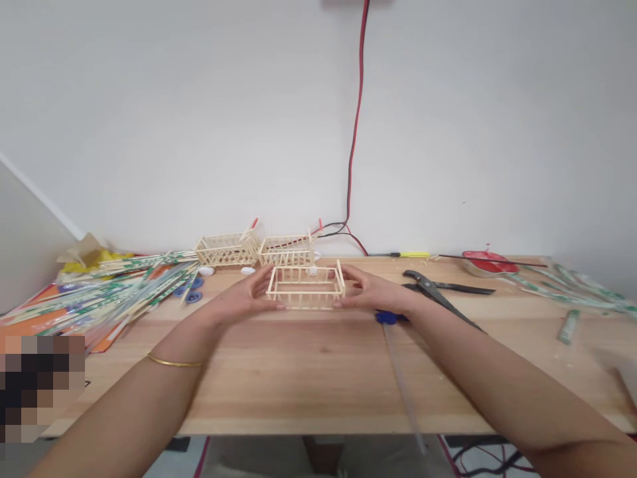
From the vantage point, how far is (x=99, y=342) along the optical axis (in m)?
0.297

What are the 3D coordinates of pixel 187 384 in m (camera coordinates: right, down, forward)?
(-0.161, 0.236, 0.242)

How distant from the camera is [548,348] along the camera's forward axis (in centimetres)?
36.9

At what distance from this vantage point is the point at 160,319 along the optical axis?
14.04 inches

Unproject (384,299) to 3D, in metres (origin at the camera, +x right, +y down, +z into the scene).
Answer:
(0.094, 0.116, 0.318)

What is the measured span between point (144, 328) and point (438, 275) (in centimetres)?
60.9

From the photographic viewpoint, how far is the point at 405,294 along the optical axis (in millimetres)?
321

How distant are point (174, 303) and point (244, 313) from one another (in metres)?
0.195

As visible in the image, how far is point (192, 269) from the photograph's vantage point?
456 mm

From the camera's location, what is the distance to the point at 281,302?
337 mm

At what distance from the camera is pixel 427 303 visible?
1.022 feet

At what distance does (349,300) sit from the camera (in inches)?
12.86

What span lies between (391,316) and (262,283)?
239 millimetres

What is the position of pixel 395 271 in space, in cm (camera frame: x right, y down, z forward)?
(17.7, 10.2, 51.7)

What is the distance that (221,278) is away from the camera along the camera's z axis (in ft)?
1.546
